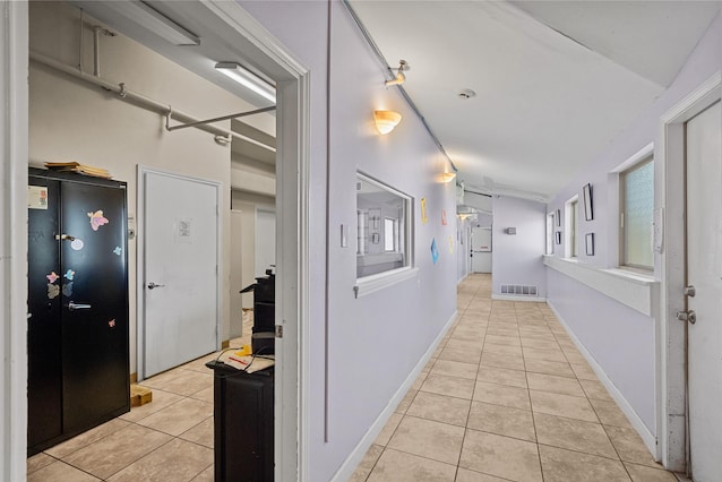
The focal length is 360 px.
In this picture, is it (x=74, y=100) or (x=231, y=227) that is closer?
(x=74, y=100)

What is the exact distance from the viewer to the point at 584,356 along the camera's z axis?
3.97 metres

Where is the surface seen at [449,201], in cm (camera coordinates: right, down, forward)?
(137, -60, 550)

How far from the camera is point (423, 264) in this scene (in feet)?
12.4

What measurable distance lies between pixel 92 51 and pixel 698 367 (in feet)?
14.9

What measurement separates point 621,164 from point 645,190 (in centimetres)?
29

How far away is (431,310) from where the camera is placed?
13.7 feet

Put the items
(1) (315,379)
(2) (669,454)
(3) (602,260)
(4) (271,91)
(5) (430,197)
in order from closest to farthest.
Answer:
(1) (315,379) < (2) (669,454) < (4) (271,91) < (3) (602,260) < (5) (430,197)

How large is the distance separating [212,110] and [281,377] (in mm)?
3372

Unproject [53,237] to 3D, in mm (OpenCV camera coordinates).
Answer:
(-1923, -25, 2225)

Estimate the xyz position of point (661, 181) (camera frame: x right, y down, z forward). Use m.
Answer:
(1.73, -0.34, 2.05)

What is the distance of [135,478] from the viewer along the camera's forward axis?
1.96m

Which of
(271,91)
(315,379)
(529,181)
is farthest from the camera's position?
(529,181)

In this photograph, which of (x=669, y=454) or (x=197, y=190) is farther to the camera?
(x=197, y=190)

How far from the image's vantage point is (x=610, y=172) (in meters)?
3.11

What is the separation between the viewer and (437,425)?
99.3 inches

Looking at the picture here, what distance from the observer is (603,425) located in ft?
8.26

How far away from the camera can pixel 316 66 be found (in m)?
1.62

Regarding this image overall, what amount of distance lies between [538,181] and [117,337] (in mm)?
5684

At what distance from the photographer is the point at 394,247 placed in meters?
3.14

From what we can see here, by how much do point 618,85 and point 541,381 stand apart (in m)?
2.56

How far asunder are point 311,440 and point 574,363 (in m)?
3.38
